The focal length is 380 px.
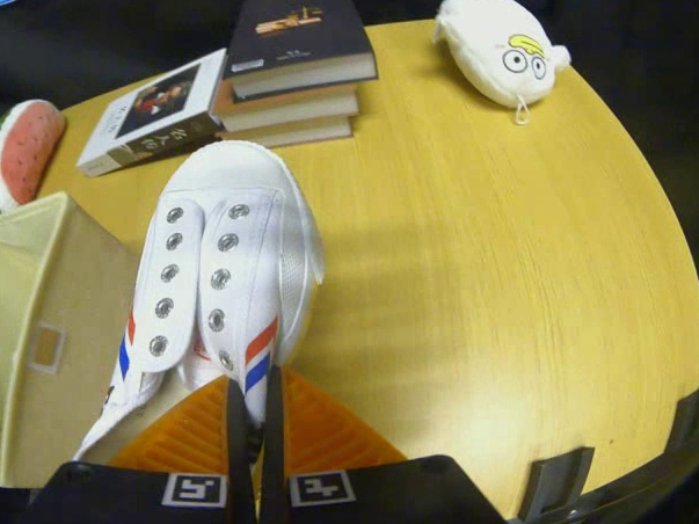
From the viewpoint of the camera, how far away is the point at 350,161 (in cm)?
41.4

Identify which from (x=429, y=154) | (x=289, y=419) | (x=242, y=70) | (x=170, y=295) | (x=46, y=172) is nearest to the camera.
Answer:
(x=289, y=419)

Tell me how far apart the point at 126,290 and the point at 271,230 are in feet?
0.705

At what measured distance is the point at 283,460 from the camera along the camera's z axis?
0.086 metres

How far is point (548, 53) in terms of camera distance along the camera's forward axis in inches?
14.13

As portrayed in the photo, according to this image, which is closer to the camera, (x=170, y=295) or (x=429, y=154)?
(x=170, y=295)

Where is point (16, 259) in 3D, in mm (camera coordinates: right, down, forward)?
(-356, 8, 298)

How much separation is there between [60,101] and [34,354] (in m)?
0.854

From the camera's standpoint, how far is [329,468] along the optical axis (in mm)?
83

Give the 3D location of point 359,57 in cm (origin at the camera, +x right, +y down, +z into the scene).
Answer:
(2.2, -23.5, 33.6)

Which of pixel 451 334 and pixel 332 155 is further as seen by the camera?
pixel 332 155

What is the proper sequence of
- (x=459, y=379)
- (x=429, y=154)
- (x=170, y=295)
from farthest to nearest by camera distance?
(x=429, y=154), (x=459, y=379), (x=170, y=295)

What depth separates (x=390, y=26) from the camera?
1.839 feet

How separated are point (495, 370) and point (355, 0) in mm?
743

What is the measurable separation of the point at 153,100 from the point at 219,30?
0.308 m

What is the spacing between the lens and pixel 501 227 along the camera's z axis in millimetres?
350

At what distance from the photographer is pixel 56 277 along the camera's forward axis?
0.664 ft

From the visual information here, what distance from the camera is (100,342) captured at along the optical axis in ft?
0.788

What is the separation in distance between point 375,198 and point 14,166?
1.915 ft

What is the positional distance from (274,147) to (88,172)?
1.000 feet

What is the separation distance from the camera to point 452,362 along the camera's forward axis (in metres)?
0.301

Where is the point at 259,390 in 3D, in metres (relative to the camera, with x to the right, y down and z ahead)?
(-0.029, 0.052, 0.124)
